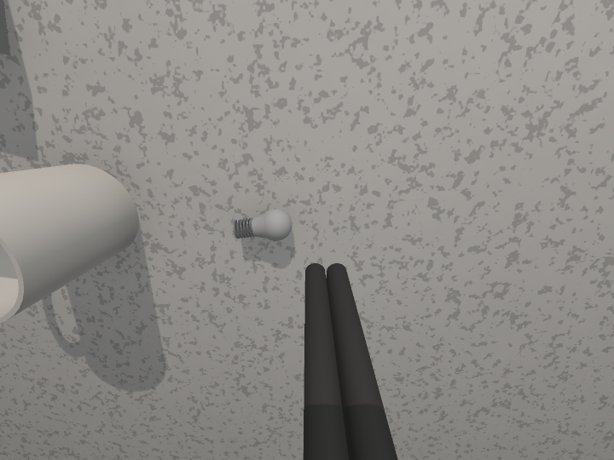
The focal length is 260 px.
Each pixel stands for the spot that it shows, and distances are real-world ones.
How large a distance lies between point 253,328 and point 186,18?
274mm

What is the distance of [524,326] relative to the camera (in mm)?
266

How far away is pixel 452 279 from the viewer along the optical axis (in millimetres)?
251

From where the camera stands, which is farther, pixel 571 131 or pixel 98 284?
pixel 98 284

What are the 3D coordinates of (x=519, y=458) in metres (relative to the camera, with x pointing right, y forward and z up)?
(0.271, 0.336, -0.292)

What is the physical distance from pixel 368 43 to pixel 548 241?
228 mm

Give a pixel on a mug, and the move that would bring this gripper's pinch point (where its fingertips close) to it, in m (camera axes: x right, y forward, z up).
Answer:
(58, 229), offset (-0.169, 0.028, 0.024)

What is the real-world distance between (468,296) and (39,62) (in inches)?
16.28

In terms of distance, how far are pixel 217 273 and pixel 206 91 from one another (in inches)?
6.33

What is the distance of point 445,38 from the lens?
186 mm

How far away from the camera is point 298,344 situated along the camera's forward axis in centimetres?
28.6

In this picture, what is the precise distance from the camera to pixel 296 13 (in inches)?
7.25

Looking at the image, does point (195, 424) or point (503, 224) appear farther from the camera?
point (195, 424)

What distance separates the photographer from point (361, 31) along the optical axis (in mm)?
186

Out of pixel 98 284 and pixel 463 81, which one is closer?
pixel 463 81

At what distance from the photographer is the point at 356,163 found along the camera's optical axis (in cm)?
21.8

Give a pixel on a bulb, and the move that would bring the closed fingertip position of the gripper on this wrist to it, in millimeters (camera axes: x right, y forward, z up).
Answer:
(264,226), offset (-44, 73, 27)

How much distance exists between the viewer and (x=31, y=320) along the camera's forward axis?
29.0cm

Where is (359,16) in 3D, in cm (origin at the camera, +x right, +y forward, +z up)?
(3.7, 18.3, 14.9)
